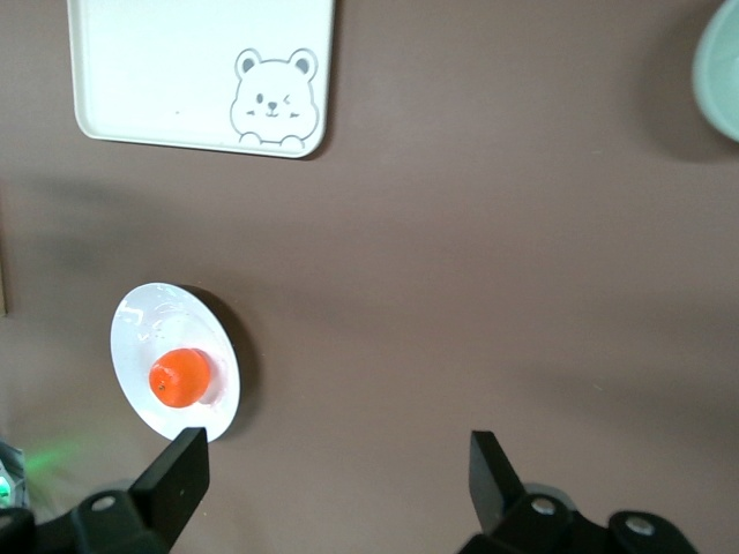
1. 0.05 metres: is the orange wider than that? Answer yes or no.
yes
